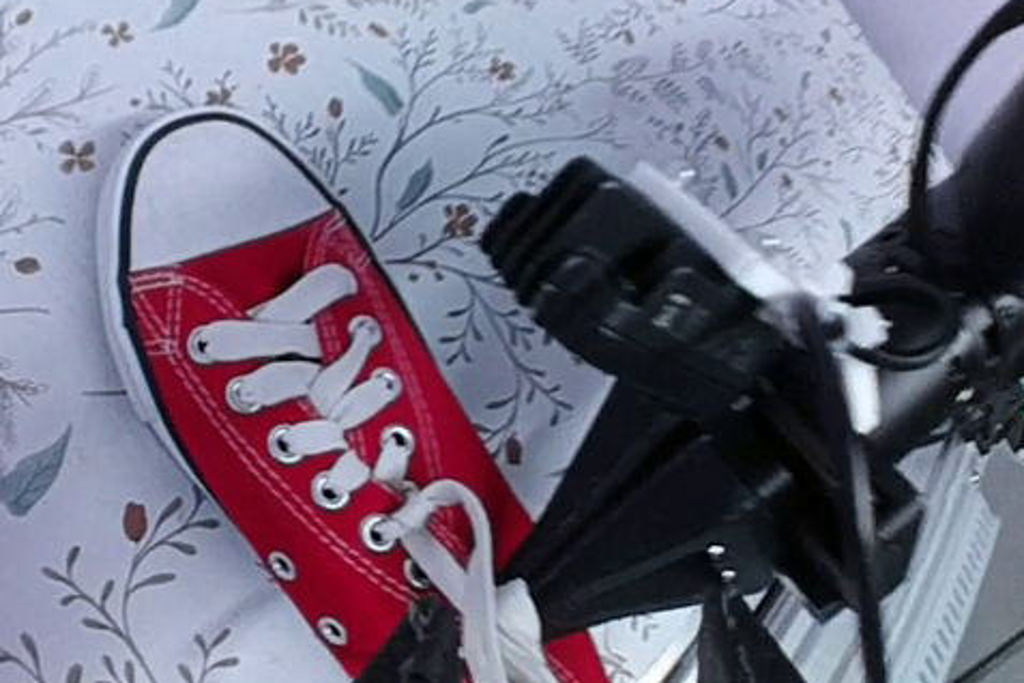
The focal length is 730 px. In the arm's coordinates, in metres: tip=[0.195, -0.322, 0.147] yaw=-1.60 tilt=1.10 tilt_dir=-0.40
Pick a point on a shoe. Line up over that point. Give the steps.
Shoe: at (271, 353)
Spot straight below the gripper: (363, 624)
Error right in the image ≈ -0.032 m
Error up in the image ≈ 0.064 m
Image right, in the arm's axes = (cos(yaw), sin(yaw)) = (cos(-1.60), sin(-1.60)) = (-0.029, -1.000)
Image up, in the arm's axes = (-sin(yaw), cos(yaw)) = (1.000, -0.029)
Move = error right * image right + error up * image up = -0.032 * (-0.029, -1.000) + 0.064 * (1.000, -0.029) = (0.065, 0.030) m
Target = tip + move = (0.195, -0.322) + (0.065, 0.030) = (0.260, -0.292) m
Length of the move = sqrt(0.065^2 + 0.030^2) = 0.072 m
Lined up before the move (within 0.02 m)? 0.072 >= 0.02, so no
